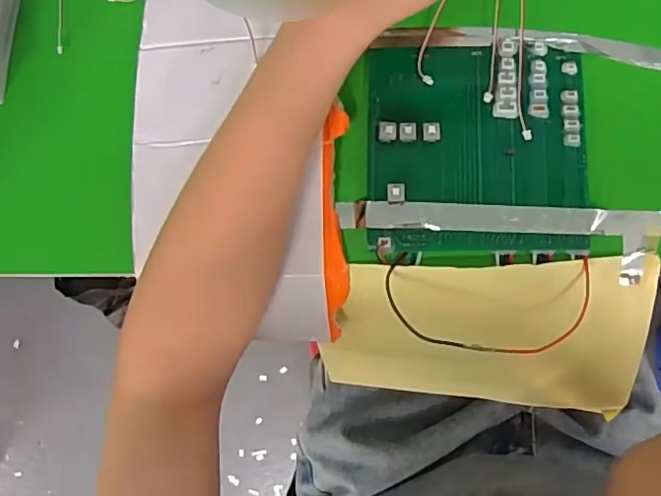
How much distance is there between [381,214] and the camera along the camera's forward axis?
12.49 inches

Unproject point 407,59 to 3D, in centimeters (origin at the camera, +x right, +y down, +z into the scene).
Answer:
(3.9, -10.3, 31.9)

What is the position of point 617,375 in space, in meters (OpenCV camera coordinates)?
(0.176, 0.081, 0.342)

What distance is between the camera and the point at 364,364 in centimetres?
36.9

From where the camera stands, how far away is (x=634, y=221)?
30.4 cm

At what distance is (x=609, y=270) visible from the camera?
0.308 meters

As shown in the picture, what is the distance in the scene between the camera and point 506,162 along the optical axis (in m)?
0.310

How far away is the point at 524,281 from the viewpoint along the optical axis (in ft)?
1.022

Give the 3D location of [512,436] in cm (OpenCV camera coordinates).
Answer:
(13.7, 14.7, 44.0)

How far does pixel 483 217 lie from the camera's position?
0.309 m

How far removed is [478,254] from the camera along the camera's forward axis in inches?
12.30

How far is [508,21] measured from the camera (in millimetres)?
314
